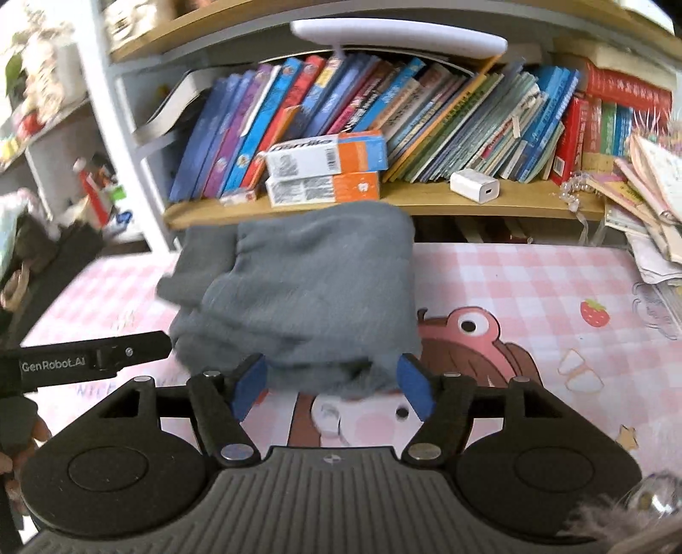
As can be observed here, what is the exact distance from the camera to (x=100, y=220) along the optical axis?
49.3 centimetres

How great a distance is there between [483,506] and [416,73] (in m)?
0.423

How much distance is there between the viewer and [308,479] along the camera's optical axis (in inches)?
1.93

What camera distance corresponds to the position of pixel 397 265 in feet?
0.789

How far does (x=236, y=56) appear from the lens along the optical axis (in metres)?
0.492

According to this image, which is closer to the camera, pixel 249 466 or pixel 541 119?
pixel 249 466

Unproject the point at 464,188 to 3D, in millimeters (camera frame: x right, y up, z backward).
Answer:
(169, 119, -361)

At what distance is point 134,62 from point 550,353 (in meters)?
0.642

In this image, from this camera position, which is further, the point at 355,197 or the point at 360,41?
the point at 355,197

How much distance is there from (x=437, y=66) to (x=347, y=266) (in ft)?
0.995

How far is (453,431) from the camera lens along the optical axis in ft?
0.207

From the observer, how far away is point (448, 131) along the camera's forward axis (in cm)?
36.6

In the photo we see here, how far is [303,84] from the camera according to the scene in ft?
1.190

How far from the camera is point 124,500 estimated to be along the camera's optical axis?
36 millimetres

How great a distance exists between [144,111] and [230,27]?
0.657ft

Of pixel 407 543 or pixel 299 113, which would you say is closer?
pixel 407 543

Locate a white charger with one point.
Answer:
(474, 186)

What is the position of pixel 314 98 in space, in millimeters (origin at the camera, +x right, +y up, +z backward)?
(-19, 247, -373)
